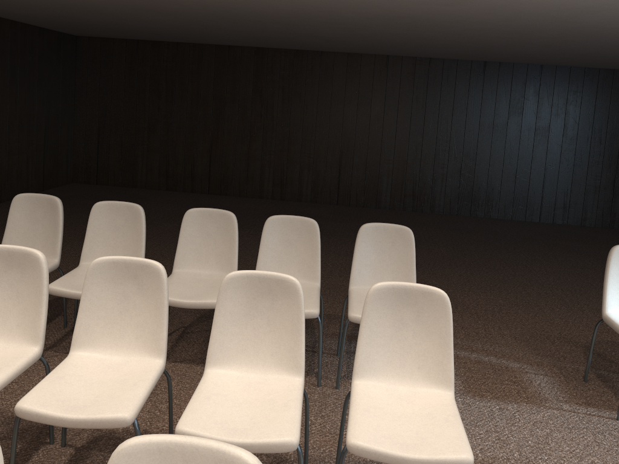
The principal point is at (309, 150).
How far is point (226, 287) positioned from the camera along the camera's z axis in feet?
7.62

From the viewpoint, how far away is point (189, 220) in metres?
3.54

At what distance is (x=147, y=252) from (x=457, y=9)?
378 cm

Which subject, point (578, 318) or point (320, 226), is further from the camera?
point (320, 226)

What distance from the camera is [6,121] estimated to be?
7.14 metres

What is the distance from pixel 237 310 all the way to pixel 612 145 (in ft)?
25.4

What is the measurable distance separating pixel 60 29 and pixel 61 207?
529 cm

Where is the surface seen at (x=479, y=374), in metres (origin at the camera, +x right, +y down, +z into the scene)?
(1.08, 1.43, 3.38)

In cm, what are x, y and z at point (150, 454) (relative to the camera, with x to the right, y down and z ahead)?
(-35, 67, 117)

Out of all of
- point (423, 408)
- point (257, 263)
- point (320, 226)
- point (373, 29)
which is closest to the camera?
point (423, 408)

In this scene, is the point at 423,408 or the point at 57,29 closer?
the point at 423,408

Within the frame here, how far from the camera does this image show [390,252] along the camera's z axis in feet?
11.4

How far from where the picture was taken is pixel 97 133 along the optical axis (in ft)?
29.1

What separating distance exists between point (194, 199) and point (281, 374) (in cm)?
628

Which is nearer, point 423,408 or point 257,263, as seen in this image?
point 423,408

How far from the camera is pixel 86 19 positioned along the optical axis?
21.1 ft

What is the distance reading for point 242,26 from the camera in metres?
6.15

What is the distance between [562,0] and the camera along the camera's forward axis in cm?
362

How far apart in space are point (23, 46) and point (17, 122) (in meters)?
1.07

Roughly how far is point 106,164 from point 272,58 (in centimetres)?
332

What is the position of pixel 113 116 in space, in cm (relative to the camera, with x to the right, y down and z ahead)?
(-326, -55, 881)

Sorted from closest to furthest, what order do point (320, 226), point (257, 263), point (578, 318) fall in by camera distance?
point (257, 263), point (578, 318), point (320, 226)

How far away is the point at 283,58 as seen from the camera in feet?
27.9
